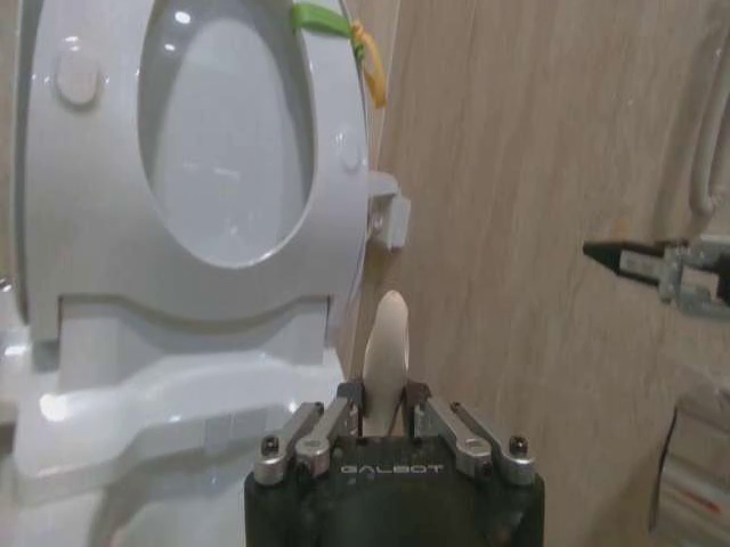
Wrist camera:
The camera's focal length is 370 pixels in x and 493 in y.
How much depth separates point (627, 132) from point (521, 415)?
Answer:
12.1 cm.
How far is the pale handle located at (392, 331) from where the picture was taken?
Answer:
17.2 cm.
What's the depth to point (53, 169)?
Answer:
33.5 cm.
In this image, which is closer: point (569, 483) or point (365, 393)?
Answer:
Point (365, 393).
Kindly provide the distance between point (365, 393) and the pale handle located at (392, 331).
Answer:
2.7 cm.
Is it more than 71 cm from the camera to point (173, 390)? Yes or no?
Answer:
No.
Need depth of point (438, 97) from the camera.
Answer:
84.7 cm.
